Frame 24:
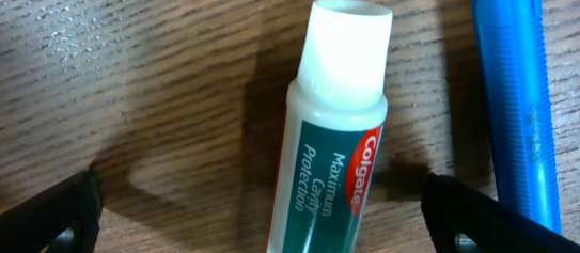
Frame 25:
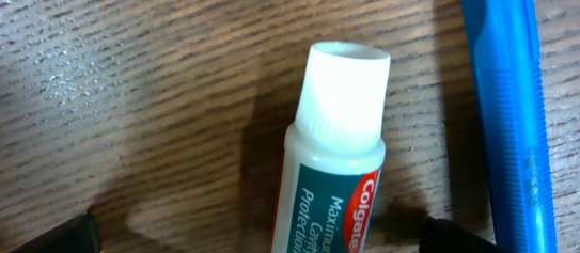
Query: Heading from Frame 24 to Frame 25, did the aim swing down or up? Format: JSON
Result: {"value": "up"}
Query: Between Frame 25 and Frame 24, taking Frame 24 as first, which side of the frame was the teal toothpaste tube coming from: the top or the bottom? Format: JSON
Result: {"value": "the top"}
